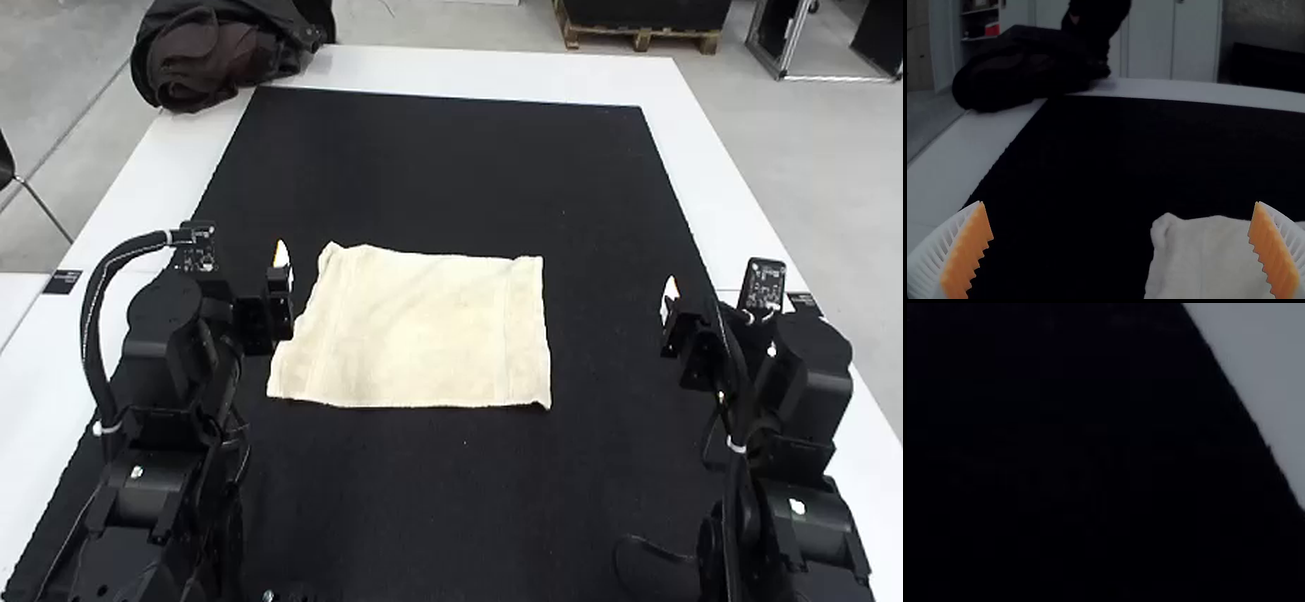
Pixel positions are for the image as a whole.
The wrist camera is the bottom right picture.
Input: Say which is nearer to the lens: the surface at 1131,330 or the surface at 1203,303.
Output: The surface at 1131,330 is nearer.
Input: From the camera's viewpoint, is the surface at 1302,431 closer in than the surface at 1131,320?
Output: yes
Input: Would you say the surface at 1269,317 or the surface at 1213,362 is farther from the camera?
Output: Farther: the surface at 1269,317
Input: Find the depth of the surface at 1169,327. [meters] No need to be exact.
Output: Its depth is about 0.70 meters.
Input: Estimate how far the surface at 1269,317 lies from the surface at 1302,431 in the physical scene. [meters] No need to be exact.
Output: It comes to 0.24 meters.
